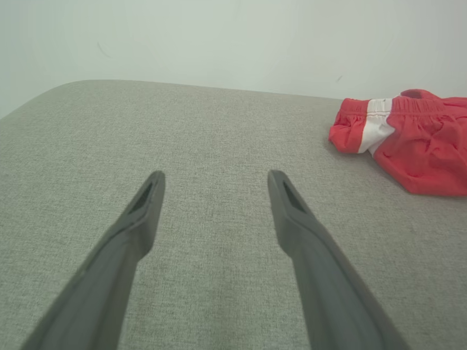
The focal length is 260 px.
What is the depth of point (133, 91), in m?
0.41
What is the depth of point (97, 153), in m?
0.27
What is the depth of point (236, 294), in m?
0.18
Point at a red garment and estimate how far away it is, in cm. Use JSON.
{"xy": [446, 143], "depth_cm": 23.1}
